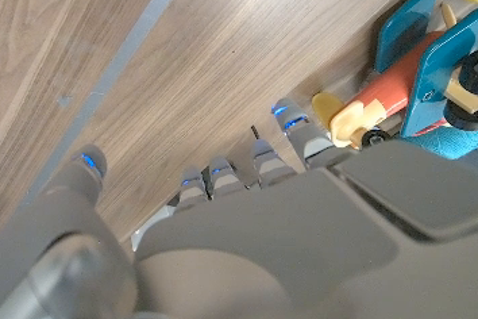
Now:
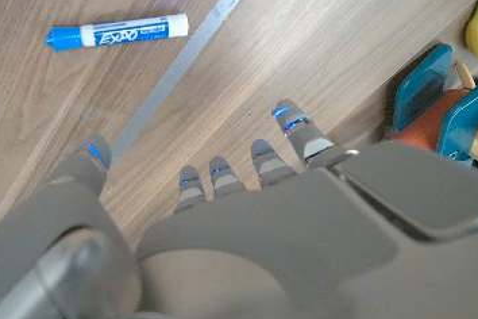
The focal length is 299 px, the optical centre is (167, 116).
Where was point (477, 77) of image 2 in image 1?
[459, 18]
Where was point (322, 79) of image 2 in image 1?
[305, 15]
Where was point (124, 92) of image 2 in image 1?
[108, 24]
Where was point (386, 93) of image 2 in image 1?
[370, 34]
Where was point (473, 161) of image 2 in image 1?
[447, 101]
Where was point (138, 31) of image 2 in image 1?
out of view
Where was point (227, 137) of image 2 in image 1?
[212, 74]
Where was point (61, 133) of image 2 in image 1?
[47, 66]
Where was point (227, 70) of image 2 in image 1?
[211, 4]
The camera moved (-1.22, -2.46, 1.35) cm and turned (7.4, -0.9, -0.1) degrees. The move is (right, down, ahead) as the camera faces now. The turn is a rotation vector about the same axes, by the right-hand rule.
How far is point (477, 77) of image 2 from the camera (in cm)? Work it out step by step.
Match in image 1: (459, 18)
Lens distortion: small, but non-square pixels can throw off triangulation
Depth by eye ≈ 51.8 cm
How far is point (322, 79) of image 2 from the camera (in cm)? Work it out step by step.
Match in image 1: (305, 15)
Lens distortion: small, but non-square pixels can throw off triangulation
Depth by eye ≈ 37.3 cm
